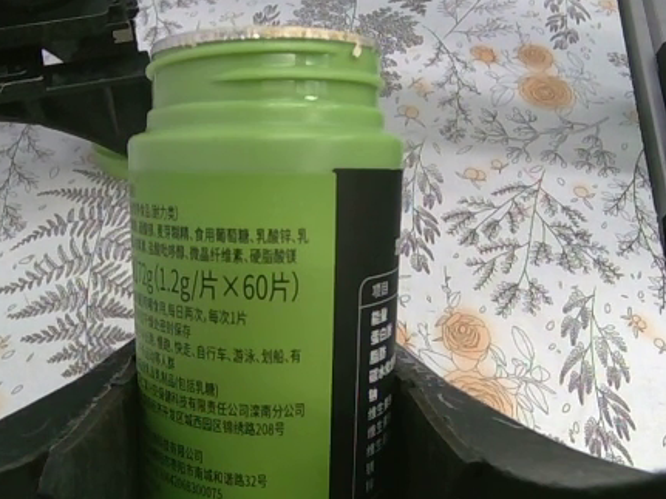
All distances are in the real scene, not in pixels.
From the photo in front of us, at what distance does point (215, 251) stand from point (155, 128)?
2.4cm

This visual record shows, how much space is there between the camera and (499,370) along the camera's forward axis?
0.322m

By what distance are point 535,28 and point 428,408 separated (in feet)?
1.571

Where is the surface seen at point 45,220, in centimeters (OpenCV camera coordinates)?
(-17.5, -1.8, 35.3)

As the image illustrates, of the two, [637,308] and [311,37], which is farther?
[637,308]

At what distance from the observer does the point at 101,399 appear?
0.095 m

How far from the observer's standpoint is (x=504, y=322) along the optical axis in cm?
34.0

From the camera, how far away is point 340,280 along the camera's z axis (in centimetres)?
9.3

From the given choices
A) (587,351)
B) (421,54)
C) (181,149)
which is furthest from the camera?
(421,54)

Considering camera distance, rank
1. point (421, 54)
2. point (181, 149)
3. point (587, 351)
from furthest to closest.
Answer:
point (421, 54) > point (587, 351) > point (181, 149)

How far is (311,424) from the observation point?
0.308ft

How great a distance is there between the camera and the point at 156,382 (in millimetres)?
98

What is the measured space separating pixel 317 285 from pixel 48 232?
1.008 feet

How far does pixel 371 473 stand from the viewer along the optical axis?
103 mm

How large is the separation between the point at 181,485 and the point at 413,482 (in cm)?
4.0

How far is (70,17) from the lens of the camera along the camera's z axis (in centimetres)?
27.2

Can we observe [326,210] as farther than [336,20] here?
No

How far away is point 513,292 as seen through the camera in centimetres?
35.2

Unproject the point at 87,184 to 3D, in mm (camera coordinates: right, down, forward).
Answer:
(-157, -42, 372)

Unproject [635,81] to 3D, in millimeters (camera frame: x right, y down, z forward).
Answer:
(226, -126, 479)

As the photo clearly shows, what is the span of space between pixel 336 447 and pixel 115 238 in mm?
287

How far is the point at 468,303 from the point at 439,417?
0.849ft

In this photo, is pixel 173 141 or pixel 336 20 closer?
pixel 173 141
